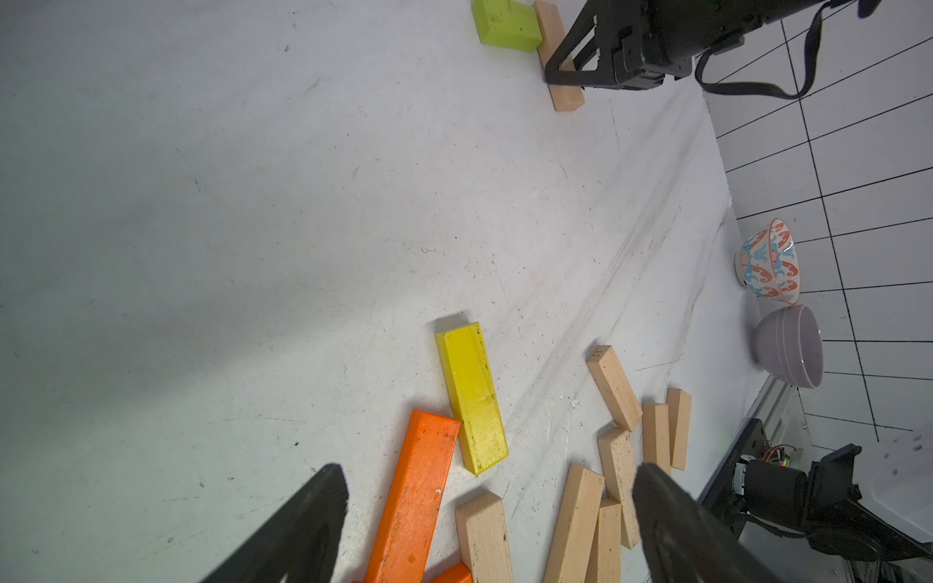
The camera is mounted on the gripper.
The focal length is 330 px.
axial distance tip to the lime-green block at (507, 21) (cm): 27.2
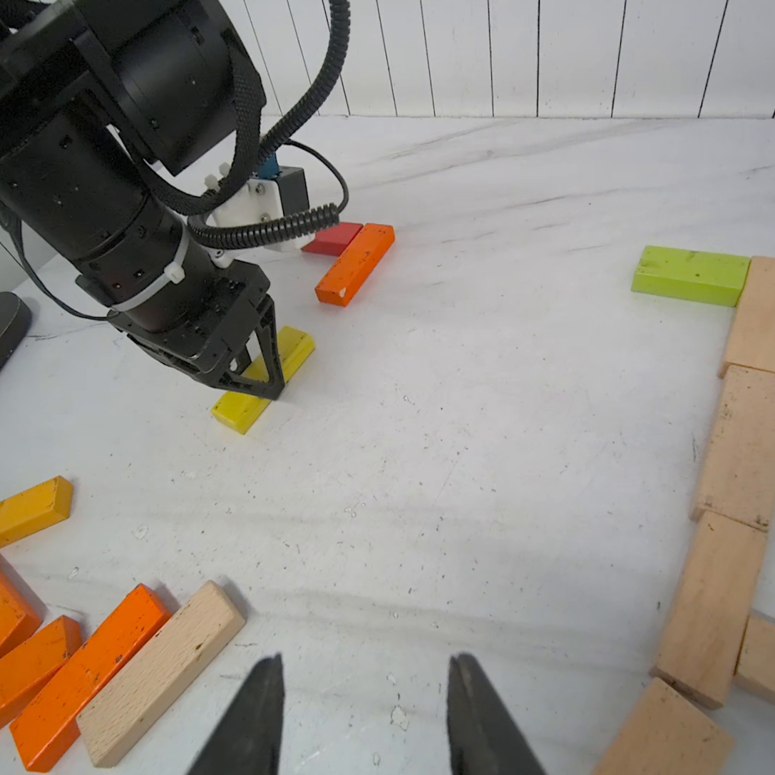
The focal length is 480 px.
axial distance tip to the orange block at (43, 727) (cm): 8.9
